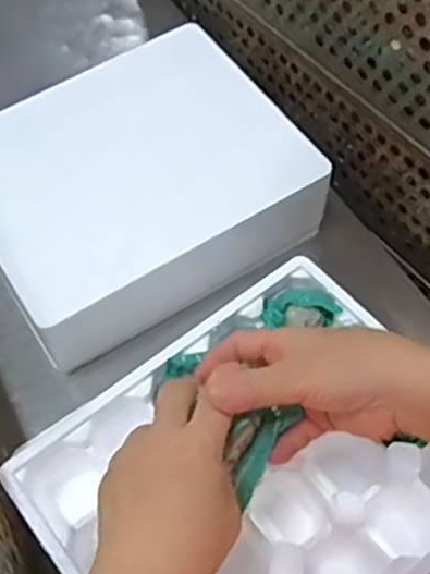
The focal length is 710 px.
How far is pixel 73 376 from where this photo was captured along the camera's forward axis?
624mm

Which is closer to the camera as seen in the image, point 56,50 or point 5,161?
point 5,161

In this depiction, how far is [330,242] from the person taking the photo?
694mm

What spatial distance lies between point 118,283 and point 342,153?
32.7 cm

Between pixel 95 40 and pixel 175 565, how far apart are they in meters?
0.679

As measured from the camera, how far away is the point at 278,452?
418mm

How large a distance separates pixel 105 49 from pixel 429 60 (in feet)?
1.300

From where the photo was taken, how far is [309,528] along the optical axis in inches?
20.26

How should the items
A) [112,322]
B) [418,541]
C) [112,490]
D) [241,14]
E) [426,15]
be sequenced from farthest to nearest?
1. [241,14]
2. [112,322]
3. [426,15]
4. [418,541]
5. [112,490]

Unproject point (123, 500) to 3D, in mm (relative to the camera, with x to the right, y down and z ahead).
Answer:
(-46, 108, 354)

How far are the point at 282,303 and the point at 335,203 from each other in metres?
0.182

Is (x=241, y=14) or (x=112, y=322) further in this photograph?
(x=241, y=14)

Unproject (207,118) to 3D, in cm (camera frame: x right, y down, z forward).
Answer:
(-0.7, -15.6, 66.2)

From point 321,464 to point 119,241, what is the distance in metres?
0.249

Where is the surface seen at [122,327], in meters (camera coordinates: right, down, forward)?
(-0.085, 0.037, 0.651)

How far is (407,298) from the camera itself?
66.8 centimetres

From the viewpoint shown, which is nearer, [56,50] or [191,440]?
[191,440]

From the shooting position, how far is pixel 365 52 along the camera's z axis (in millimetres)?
672

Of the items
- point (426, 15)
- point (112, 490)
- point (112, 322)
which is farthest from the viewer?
point (112, 322)

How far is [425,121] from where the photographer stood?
0.653m

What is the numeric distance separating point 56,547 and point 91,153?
353 mm

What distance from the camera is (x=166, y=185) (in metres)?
0.641

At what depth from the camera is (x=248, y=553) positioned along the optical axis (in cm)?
46.6
